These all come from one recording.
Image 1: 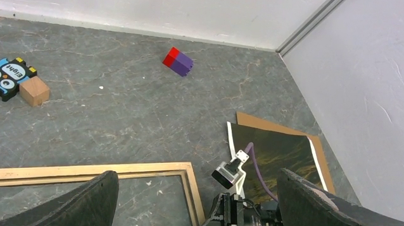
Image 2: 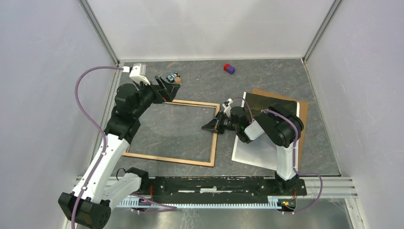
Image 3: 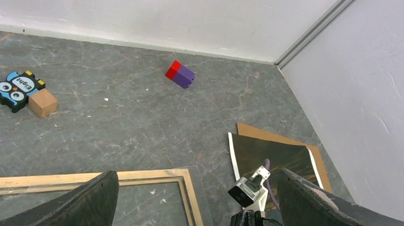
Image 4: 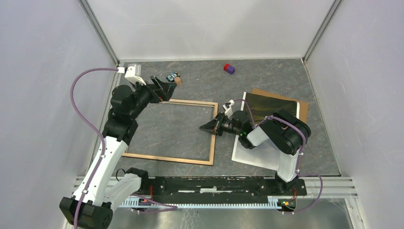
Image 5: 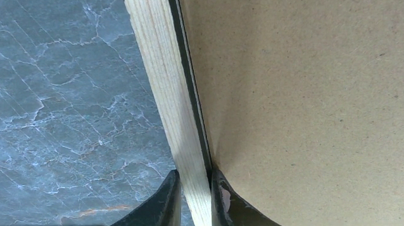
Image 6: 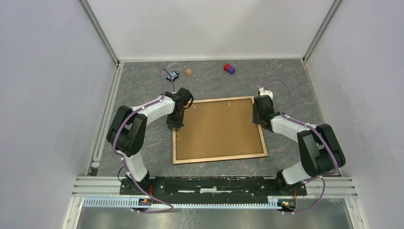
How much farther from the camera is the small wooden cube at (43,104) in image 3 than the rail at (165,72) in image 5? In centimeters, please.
31.7 cm
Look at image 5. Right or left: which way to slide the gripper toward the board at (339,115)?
right
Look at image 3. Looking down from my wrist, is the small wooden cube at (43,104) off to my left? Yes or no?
yes
